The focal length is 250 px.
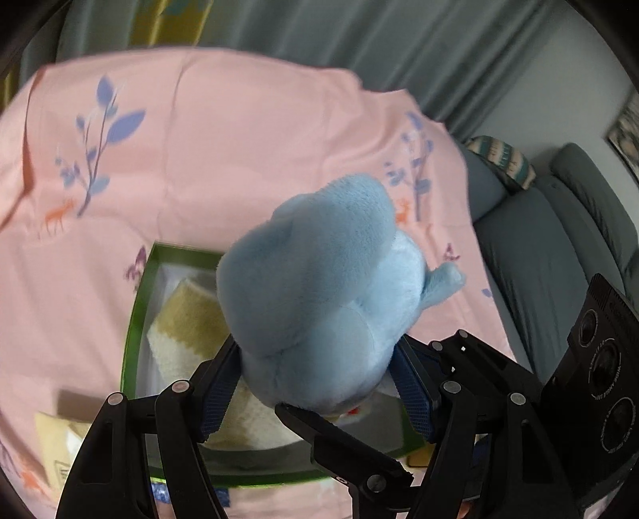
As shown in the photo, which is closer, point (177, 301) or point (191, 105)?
point (177, 301)

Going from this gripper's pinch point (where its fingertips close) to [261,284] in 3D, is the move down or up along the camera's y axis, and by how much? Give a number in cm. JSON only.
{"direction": "up", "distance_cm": 3.1}

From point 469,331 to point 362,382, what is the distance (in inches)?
17.74

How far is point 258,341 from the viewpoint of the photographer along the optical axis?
8.0 cm

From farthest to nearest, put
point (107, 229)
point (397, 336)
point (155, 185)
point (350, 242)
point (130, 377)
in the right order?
point (155, 185) > point (107, 229) > point (130, 377) > point (397, 336) > point (350, 242)

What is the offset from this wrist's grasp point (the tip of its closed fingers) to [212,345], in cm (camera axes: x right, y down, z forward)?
(-8.6, 2.5, 5.3)

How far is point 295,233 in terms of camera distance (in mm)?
77

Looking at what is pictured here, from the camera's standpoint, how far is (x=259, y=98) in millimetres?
290

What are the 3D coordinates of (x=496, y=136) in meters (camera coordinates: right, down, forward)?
(0.948, -0.718, 0.891)

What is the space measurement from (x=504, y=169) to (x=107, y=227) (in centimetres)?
118.5

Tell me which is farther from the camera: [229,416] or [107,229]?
[107,229]

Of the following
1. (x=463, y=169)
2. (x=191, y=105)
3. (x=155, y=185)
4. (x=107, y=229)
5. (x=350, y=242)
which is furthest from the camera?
(x=463, y=169)

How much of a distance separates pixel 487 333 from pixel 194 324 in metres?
0.571

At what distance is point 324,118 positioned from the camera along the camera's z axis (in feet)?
1.143

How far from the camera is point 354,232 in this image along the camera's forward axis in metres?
0.073

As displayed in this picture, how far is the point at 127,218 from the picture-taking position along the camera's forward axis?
0.247 metres

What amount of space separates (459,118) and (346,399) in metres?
1.330

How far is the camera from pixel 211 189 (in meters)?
0.326

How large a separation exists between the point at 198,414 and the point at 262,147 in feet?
1.175

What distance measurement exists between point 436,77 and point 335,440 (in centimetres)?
114.9

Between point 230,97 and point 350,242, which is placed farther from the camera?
point 230,97

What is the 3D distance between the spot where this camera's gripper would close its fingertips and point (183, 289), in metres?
0.119

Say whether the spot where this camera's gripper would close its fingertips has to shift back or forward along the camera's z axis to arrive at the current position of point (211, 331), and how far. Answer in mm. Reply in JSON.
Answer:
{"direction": "forward", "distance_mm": 53}

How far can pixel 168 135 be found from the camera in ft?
0.838

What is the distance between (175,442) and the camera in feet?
0.150

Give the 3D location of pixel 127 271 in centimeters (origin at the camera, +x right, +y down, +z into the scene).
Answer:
(-21.8, -0.1, 22.1)

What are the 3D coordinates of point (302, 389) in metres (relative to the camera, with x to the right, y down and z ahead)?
(-0.005, 0.043, 0.082)
